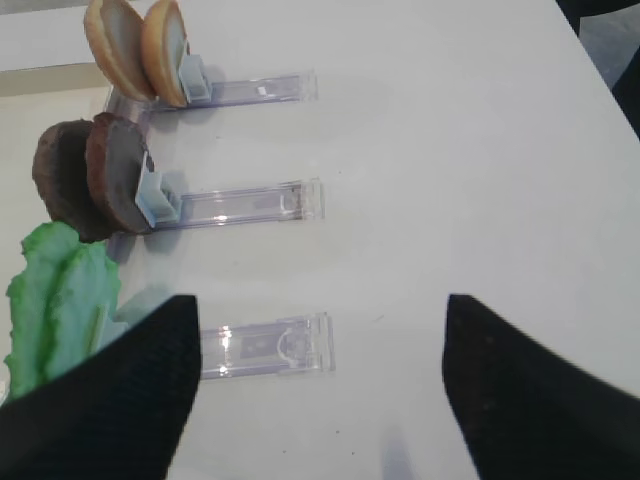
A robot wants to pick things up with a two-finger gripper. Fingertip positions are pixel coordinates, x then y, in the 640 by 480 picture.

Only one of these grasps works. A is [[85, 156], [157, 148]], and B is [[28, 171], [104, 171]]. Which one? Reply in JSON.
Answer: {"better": "A", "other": "finger_hits_object"}

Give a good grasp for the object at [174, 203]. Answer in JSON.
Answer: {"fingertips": [[77, 169], [157, 159]]}

